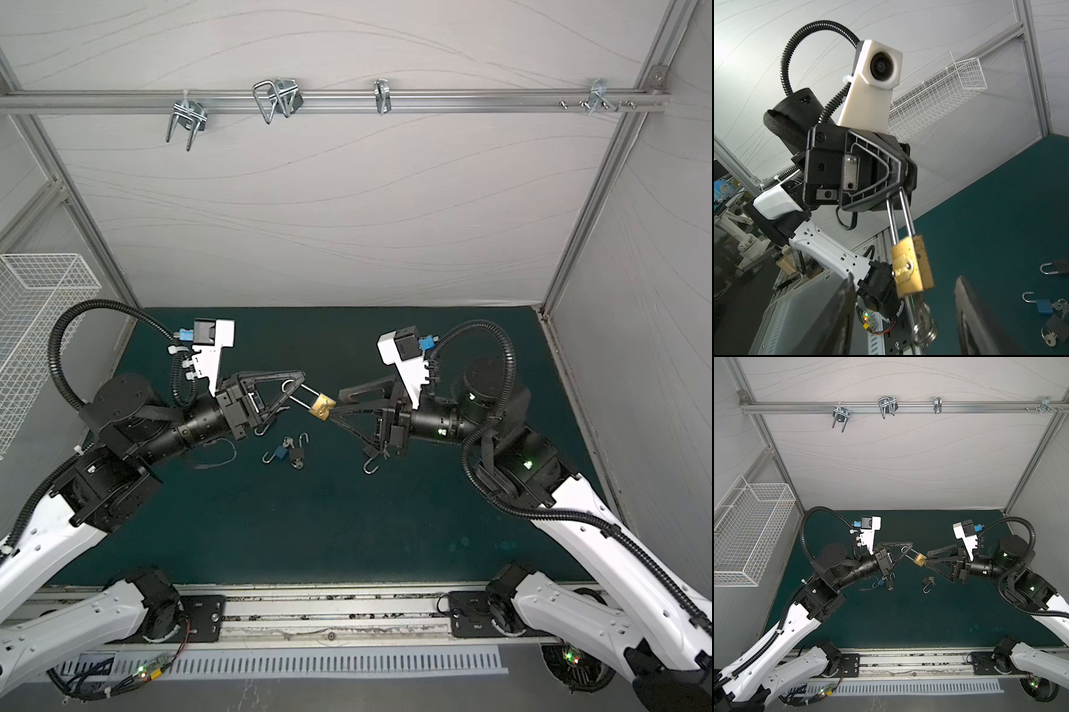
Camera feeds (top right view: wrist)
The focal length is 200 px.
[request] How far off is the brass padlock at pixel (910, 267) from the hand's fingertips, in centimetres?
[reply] 1.8
